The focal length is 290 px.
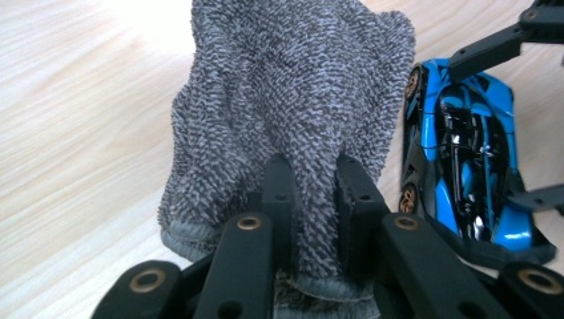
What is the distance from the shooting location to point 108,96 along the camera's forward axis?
0.625ft

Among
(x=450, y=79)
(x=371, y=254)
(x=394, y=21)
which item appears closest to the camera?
(x=371, y=254)

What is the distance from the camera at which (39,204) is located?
0.160 m

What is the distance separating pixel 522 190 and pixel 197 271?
0.598 feet

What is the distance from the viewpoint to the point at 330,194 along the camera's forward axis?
81mm

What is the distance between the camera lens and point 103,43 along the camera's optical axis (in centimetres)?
20.6

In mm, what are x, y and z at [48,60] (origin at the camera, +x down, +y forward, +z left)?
(-68, 195, 160)

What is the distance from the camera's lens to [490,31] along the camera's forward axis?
0.253 m

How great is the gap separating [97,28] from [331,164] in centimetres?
22.0

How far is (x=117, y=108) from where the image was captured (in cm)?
18.8

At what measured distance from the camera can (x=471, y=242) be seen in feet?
0.477

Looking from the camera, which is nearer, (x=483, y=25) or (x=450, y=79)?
(x=450, y=79)

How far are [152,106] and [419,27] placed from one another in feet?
0.741

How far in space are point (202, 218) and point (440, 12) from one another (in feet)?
0.921

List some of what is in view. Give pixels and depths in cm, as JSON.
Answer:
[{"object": "grey terry cleaning cloth", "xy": [291, 100], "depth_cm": 8.5}]

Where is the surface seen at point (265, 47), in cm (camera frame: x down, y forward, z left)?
(-3.6, 9.1, 0.5)

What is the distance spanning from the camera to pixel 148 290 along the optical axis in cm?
5.2

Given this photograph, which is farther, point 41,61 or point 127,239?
point 41,61
